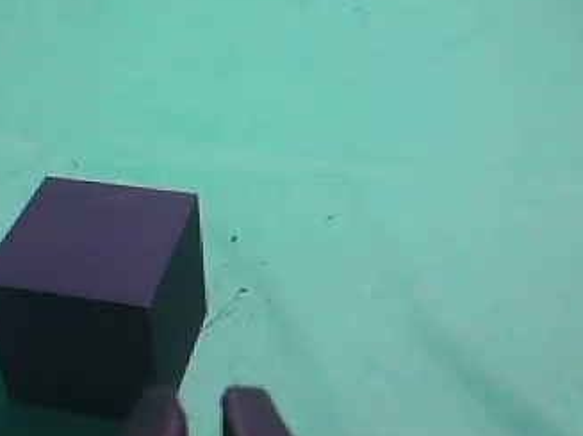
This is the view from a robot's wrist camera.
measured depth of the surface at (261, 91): 43.7 cm
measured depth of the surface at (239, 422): 10.6 cm
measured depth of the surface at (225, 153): 39.3 cm
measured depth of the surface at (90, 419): 27.5 cm
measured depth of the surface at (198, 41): 47.9 cm
